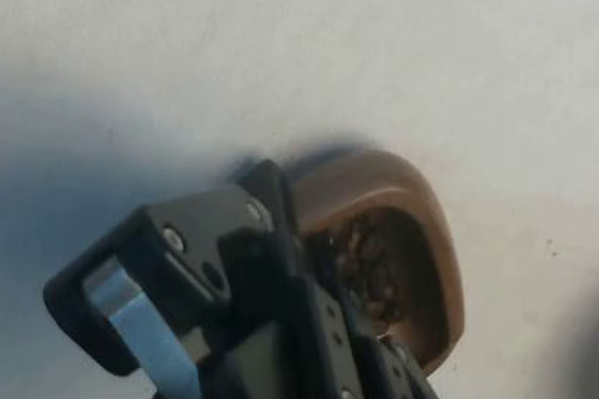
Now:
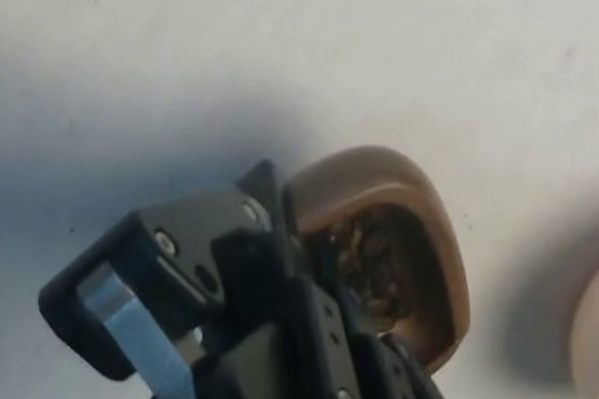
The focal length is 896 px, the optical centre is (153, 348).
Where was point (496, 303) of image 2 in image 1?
[573, 337]
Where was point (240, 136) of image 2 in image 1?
[303, 151]
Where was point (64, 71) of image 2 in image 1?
[104, 75]
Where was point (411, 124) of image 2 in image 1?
[500, 140]
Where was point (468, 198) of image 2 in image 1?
[555, 223]
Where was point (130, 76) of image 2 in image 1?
[182, 81]
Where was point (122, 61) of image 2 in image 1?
[172, 64]
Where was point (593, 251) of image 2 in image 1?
out of view
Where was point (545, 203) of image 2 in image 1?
out of view
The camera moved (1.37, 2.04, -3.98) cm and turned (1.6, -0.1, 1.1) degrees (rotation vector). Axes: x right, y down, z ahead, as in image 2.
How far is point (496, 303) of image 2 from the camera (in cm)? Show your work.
In image 1: (573, 337)
Lens distortion: small
Corrected for the turn = (573, 337) rotated by (-1.6, 0.1, -1.1) degrees = (575, 354)
Shift in x = 575 - 496 = 79 px
Pixels from centre = 575 - 153 = 422 px
Depth = (focal length * move right - pixels from centre * move ahead) / shift = (896 * 1.37 - 422 * (-3.98)) / 79 = (1227.52 - (-1679.56)) / 79 = 2907.08 / 79 = 36.8 cm
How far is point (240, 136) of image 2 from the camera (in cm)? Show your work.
In image 1: (303, 151)
Lens distortion: small
Corrected for the turn = (303, 151) rotated by (-1.6, 0.1, -1.1) degrees = (300, 174)
Shift in x = 300 - 240 = 60 px
Pixels from centre = 300 - 153 = 147 px
Depth = (focal length * move right - pixels from centre * move ahead) / shift = (896 * 1.37 - 147 * (-3.98)) / 60 = (1227.52 - (-585.06)) / 60 = 1812.58 / 60 = 30.2 cm
